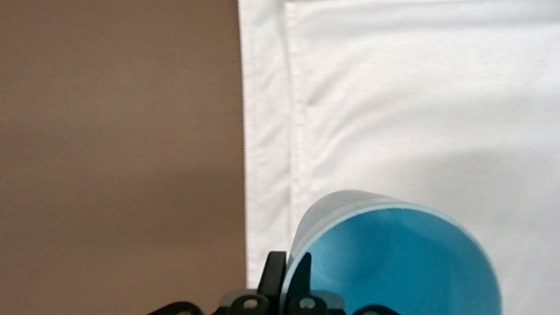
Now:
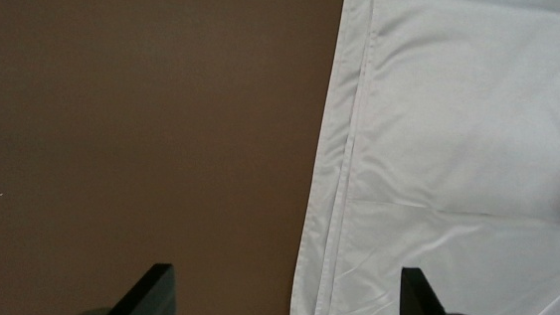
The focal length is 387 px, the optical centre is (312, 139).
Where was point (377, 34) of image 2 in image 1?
[305, 104]
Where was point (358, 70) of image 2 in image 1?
[287, 164]
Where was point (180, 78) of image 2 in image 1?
[10, 227]
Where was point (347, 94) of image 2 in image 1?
[277, 205]
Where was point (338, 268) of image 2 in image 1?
out of view
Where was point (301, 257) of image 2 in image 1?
out of view
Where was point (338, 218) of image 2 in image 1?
out of view
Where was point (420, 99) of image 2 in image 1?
[392, 192]
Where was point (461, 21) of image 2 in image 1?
[431, 61]
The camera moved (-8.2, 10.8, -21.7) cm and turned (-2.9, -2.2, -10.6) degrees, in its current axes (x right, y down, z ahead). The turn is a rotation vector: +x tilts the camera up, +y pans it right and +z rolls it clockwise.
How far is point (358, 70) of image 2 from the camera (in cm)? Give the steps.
Match in image 1: (287, 164)
Lens distortion: small
Without the rotation = (287, 164) rotated by (2.9, 2.2, 10.6) degrees = (299, 141)
Disparity in y = 141 - 70 = 71 px
Pixels from centre = 141 - 139 = 2 px
Depth = (focal length · move down - pixels from centre · move ahead) / disparity = (387 · 10.8 - 2 · (-21.7)) / 71 = (4179.6 - (-43.4)) / 71 = 4223 / 71 = 59.5 cm
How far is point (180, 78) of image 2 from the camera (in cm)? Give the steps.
Match in image 1: (10, 227)
Lens distortion: small
Without the rotation = (10, 227) rotated by (2.9, 2.2, 10.6) degrees = (26, 151)
Disparity in x = 26 - 180 = -154 px
Pixels from centre = 26 - 312 = -286 px
Depth = (focal length · move right - pixels from centre · move ahead) / disparity = (387 · (-8.2) - (-286) · (-21.7)) / (-154) = (-3173.4 - 6206.2) / (-154) = -9379.6 / (-154) = 60.9 cm
